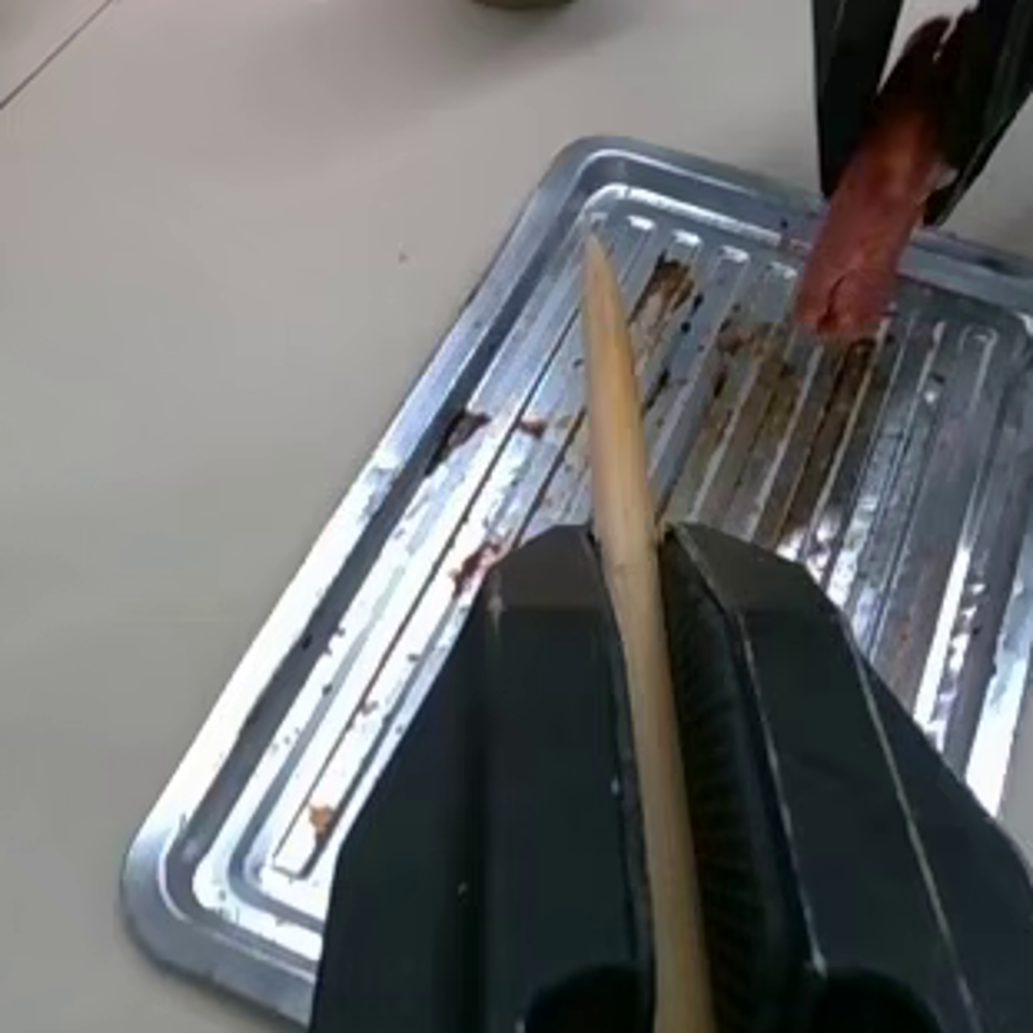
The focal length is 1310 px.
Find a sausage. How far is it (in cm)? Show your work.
Pixel: (895, 167)
Edges: (823, 335), (960, 25)
Size in pixels = √((960 - 823)² + (335 - 25)²) = 339 px
Actual size ≈ 7.2 cm
Depth = focal length × actual size / size in pixels = 1310 × 7.2 / 339 = 27.8 cm
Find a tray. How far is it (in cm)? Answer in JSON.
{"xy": [905, 463], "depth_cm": 28.7}
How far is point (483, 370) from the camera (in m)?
0.30
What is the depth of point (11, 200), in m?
0.34
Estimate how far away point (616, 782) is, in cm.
6.7
